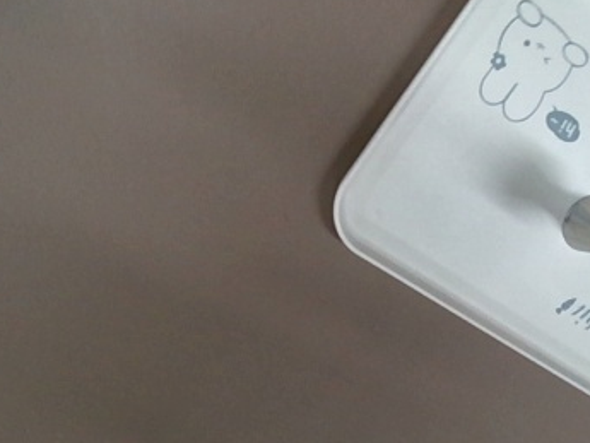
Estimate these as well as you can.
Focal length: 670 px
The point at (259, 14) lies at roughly 372 millimetres from the camera.
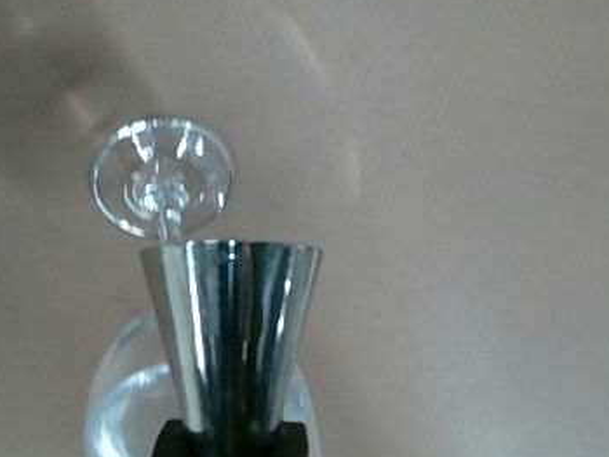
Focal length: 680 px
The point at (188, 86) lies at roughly 302 millimetres from the camera.
